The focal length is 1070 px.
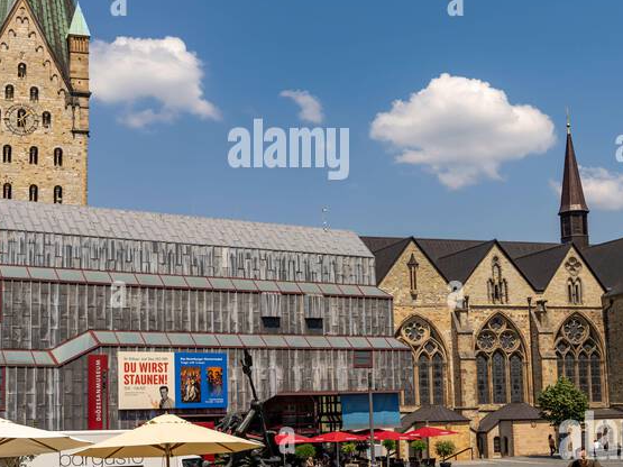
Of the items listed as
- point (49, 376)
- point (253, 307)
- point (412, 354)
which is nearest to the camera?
point (49, 376)

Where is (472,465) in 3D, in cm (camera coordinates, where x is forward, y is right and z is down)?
(6191, 920, 1332)

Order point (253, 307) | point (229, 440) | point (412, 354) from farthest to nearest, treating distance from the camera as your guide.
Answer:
point (412, 354) > point (253, 307) > point (229, 440)

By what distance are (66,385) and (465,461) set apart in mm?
28938

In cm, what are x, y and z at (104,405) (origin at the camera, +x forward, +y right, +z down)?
(5140, -996, 830)

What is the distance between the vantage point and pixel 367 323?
214ft

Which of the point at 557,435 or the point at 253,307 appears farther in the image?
the point at 557,435

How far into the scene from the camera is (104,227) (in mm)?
57845

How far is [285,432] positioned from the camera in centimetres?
4051

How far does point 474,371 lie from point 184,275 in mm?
28945

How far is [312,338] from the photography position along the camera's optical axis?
202 ft

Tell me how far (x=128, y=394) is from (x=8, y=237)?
32.9 feet

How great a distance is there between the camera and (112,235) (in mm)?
57400

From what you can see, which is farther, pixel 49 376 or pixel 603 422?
pixel 603 422

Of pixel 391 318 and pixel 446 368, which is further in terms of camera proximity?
pixel 446 368

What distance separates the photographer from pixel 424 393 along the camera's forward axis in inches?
3084

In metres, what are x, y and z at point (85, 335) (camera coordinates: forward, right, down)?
(53.19, -11.28, 5.08)

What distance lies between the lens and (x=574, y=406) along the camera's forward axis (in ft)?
251

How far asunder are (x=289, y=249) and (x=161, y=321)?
10866 mm

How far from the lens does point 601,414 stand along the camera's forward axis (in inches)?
3106

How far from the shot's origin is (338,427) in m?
60.4

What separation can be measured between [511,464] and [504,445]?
11.3 meters

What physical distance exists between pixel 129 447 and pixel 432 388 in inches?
2361
